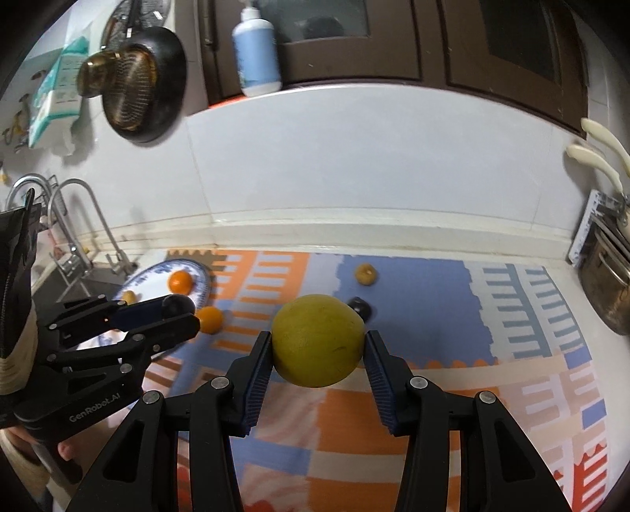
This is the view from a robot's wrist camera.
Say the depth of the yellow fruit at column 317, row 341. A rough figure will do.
100 millimeters
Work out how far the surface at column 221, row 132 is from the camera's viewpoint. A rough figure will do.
304 millimeters
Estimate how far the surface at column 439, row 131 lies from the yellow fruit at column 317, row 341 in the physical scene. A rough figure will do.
313 millimeters
